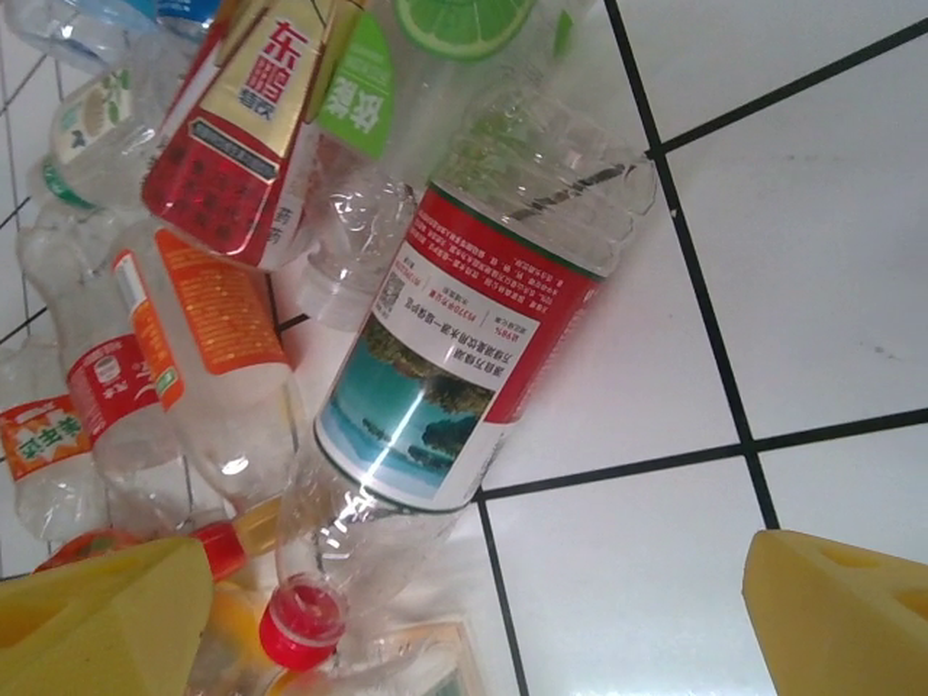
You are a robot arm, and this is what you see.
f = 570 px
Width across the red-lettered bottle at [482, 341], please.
About 0.056 meters
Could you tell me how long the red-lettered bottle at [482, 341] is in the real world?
About 0.233 meters
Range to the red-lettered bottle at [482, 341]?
About 0.159 meters
